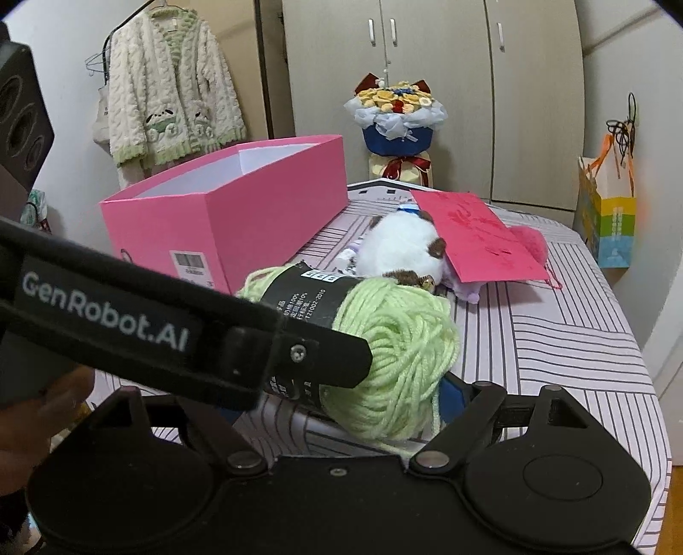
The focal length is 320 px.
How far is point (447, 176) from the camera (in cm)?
100.6
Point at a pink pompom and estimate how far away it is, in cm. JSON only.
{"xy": [529, 238], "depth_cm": 29.2}
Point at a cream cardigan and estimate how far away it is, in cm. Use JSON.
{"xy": [174, 106], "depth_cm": 87.2}
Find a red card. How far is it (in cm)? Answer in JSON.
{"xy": [482, 249], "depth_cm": 25.6}
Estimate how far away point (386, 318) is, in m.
0.12
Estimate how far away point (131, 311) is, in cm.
4.4
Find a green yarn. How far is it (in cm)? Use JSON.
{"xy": [406, 326], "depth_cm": 11.7}
